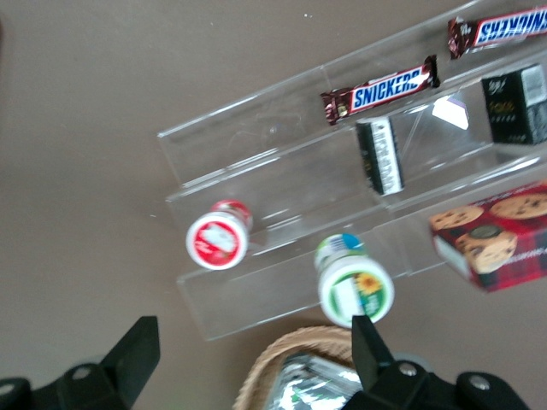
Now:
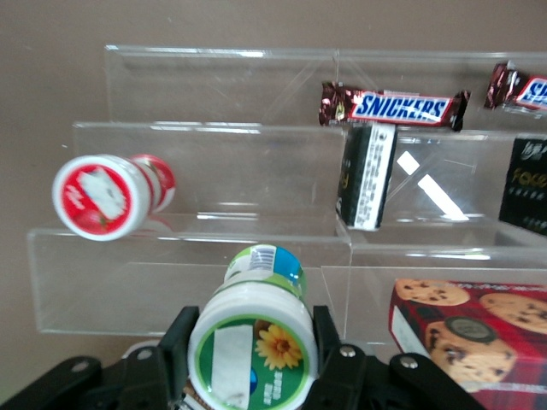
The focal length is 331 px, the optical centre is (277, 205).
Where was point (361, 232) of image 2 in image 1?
[392, 195]
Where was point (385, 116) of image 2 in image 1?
[377, 100]
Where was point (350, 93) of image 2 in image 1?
[344, 94]
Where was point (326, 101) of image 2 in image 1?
[329, 106]
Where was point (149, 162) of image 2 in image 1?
[229, 205]
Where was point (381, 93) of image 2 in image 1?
[367, 84]
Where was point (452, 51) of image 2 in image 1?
[410, 24]
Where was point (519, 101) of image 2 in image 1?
[476, 44]
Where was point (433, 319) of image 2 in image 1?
[460, 234]
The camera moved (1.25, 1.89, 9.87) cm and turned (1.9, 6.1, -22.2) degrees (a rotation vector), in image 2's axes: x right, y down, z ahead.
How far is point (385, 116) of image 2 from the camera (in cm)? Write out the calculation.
Match in image 1: (377, 100)
Lens distortion: small
With the camera's turn undone = (377, 100) rotated by (-1.9, -6.1, 22.2) degrees = (368, 152)
Shift in y = 152 - 116 = 36 px
Pixels from centre = 152 - 205 = -53 px
Depth = (focal length × move down - pixels from centre × move ahead) / shift = (331 × 1.89 - (-53) × 9.87) / 36 = (625.59 - (-523.11)) / 36 = 1148.7 / 36 = 31.9 cm
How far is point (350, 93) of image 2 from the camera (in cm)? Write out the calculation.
Match in image 1: (344, 94)
Lens distortion: small
With the camera's turn undone = (344, 94) rotated by (-1.9, -6.1, 22.2) degrees = (342, 134)
Shift in y = 134 - 93 = 41 px
Pixels from centre = 134 - 205 = -71 px
Depth = (focal length × move down - pixels from centre × move ahead) / shift = (331 × 1.89 - (-71) × 9.87) / 41 = (625.59 - (-700.77)) / 41 = 1326.36 / 41 = 32.4 cm
